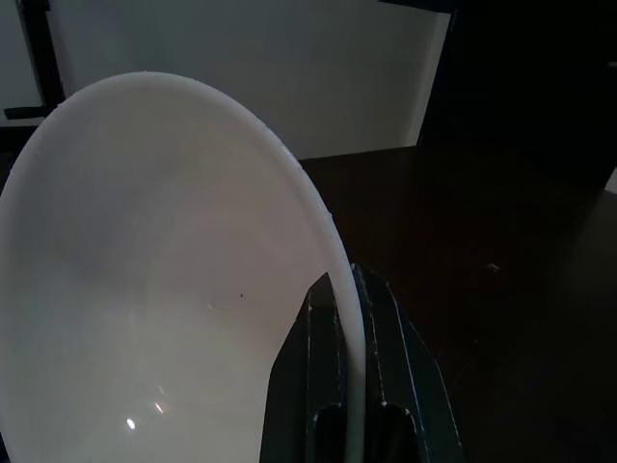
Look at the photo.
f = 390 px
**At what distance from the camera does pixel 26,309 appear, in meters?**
0.136 m.

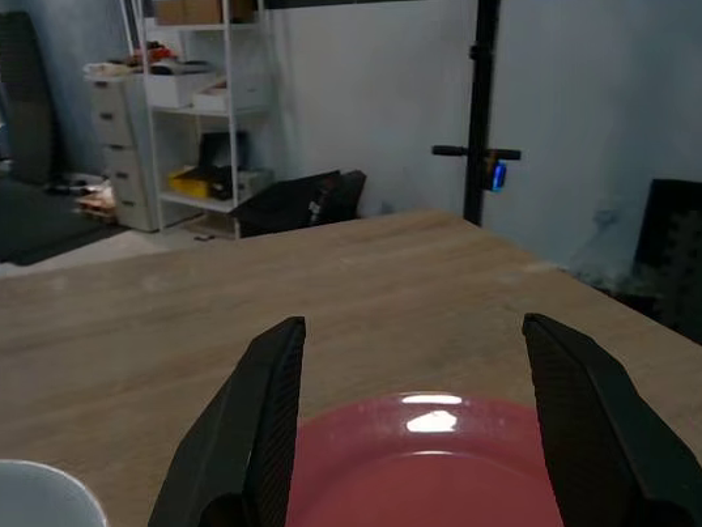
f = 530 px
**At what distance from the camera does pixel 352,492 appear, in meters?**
0.244 m.

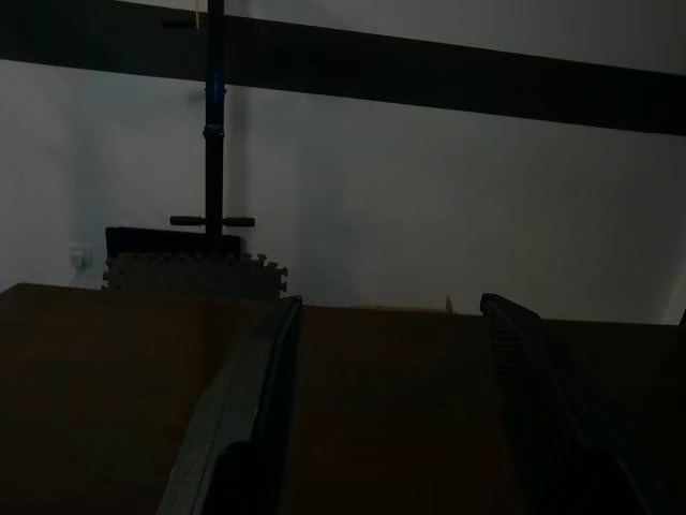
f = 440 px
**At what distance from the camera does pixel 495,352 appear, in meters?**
0.103 m.

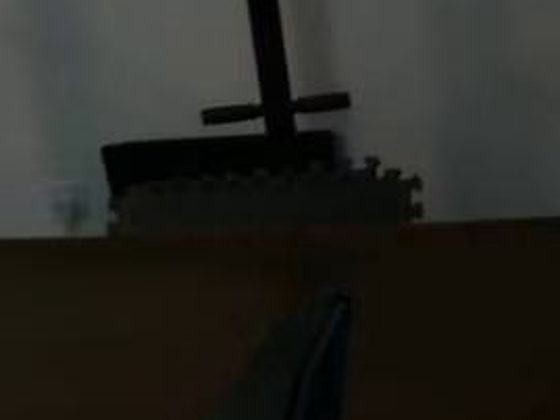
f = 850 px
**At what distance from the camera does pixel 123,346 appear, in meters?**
0.503 m.

